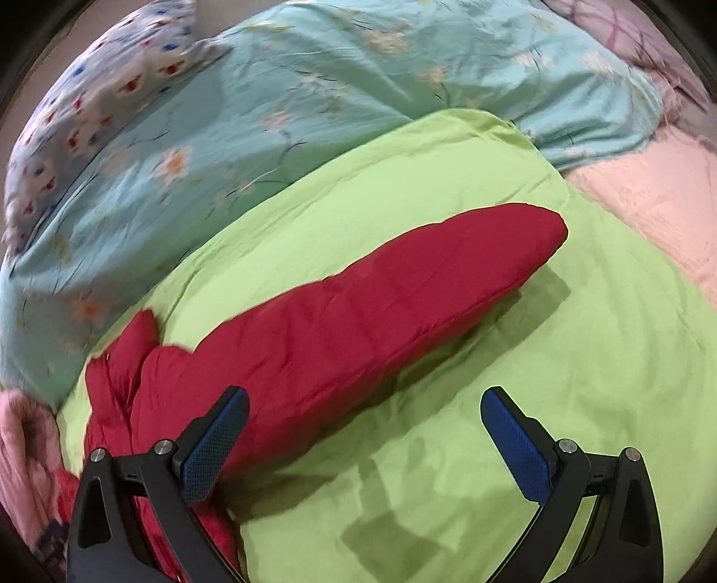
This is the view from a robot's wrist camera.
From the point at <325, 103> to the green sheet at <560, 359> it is 43.3 cm.
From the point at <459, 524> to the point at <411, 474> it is 5.1 cm.
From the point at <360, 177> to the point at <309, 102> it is 15.2 cm.
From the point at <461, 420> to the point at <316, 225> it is 27.2 cm.
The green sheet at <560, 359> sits 16.0 cm from the camera.
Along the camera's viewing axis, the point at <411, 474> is 16.1 cm out.
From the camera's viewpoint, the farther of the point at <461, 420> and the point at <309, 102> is the point at <309, 102>.
